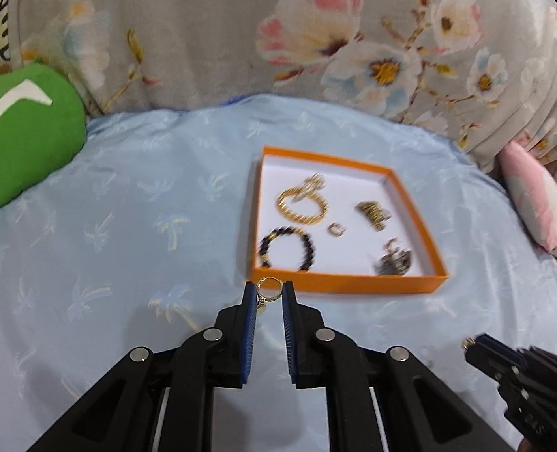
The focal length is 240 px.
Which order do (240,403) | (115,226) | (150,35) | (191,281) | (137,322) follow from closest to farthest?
(240,403), (137,322), (191,281), (115,226), (150,35)

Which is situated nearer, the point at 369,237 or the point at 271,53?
the point at 369,237

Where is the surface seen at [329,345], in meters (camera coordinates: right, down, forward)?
(0.017, 0.039, 0.072)

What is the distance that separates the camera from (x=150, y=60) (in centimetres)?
31.0

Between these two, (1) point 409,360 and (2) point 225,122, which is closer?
(1) point 409,360

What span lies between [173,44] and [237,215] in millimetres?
328

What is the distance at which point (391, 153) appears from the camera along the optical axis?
412mm

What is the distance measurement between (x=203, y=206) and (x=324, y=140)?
0.781ft

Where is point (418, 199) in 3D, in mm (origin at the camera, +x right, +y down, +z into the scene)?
(235, -44, 358)

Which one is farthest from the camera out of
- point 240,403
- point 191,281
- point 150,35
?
point 150,35

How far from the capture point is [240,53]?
34.8 cm

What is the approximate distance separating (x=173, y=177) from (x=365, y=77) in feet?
1.34

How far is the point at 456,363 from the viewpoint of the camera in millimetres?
168

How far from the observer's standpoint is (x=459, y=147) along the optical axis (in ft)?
1.73

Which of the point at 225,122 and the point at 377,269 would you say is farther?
the point at 225,122

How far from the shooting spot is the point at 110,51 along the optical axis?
26.7 centimetres

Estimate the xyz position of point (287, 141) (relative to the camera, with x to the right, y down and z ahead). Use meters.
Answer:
(0.016, -0.139, 0.381)

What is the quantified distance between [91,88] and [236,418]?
54.9 cm

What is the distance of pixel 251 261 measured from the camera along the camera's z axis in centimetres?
22.8

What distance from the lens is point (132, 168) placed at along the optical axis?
0.29 meters

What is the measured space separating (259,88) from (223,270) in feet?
1.21

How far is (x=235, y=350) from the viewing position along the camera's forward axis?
73 mm

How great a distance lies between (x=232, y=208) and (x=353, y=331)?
0.603 ft
